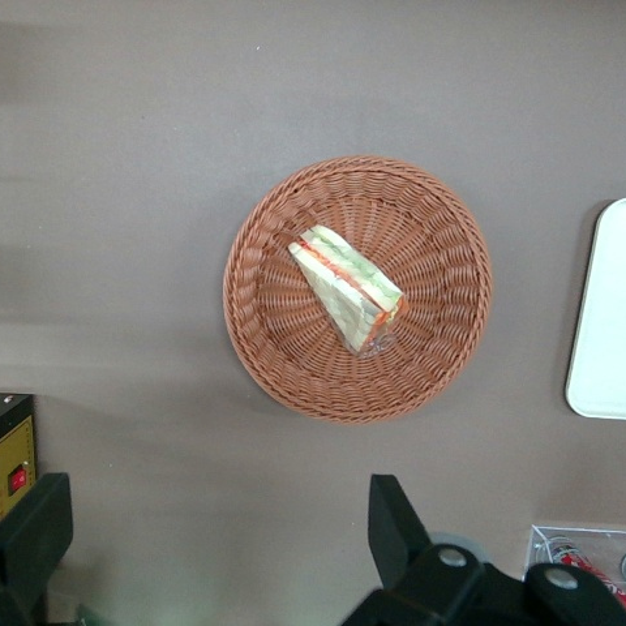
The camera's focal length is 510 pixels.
[INFO] the round reddish-brown basket span across (millimeters): 290
[INFO] distant one of the round reddish-brown basket, the sandwich: round reddish-brown basket
[INFO] 3D dist the red button at (18, 480) to the sandwich at (347, 287) (millimeters): 437
[INFO] the red button range from camera (millimeters): 586
